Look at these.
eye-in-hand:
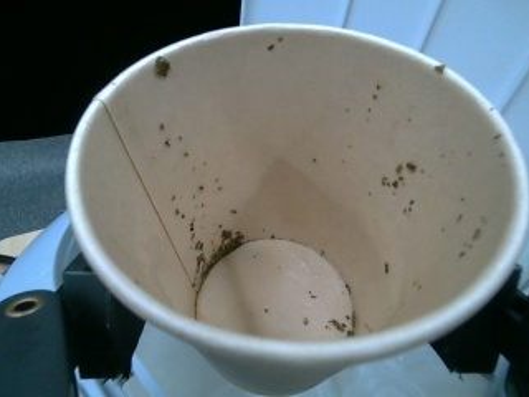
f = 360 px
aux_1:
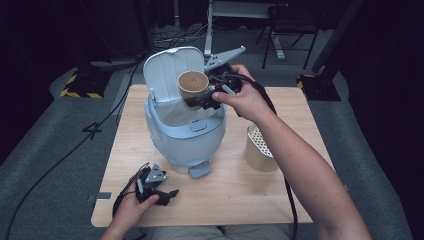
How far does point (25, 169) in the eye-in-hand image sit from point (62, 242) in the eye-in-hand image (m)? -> 1.49
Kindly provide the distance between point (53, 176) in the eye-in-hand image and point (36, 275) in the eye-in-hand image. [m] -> 1.42
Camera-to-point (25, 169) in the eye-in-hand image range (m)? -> 1.36
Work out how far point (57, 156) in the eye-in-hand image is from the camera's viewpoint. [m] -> 1.42
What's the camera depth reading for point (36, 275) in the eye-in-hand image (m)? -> 0.14
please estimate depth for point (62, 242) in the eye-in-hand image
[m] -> 0.15
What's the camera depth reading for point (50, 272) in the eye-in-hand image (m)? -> 0.14
